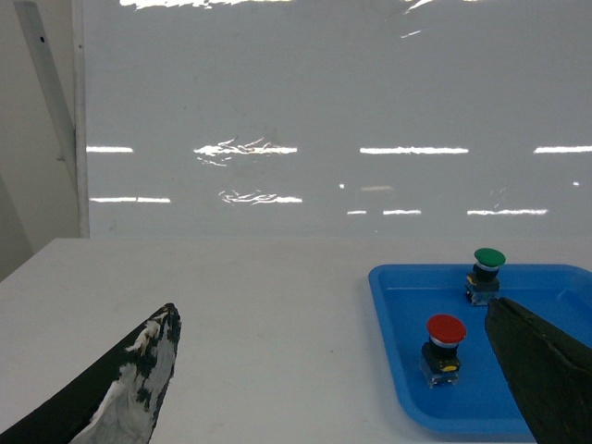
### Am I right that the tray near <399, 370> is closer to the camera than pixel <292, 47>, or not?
Yes.

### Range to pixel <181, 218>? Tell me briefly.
The camera sees pixel <181, 218> at a depth of 71cm.

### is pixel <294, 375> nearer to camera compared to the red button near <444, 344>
No.

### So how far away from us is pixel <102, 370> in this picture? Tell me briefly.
The range from the camera to pixel <102, 370> is 7cm.

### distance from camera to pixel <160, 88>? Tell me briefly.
Pixel <160, 88> appears at a camera distance of 67cm.

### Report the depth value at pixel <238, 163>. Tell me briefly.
The z-distance from the camera to pixel <238, 163> is 69cm.

